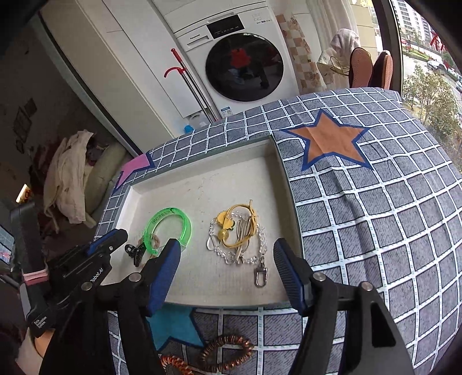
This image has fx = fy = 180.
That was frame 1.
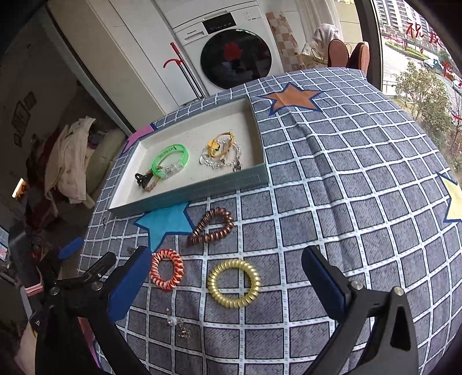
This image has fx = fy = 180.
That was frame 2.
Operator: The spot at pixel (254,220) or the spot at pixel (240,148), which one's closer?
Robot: spot at pixel (254,220)
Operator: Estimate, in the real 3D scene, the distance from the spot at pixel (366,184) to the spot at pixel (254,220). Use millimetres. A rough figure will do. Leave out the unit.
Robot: 147
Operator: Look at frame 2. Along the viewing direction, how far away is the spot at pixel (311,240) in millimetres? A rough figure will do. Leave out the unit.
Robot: 163
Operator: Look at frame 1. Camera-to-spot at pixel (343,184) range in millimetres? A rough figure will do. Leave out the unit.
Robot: 181
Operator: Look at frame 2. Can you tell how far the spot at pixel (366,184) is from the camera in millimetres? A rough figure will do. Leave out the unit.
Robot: 166
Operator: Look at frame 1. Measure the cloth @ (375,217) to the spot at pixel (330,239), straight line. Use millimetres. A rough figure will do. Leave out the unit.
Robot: 63
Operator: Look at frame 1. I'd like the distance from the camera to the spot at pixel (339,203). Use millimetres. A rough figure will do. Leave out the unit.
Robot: 174
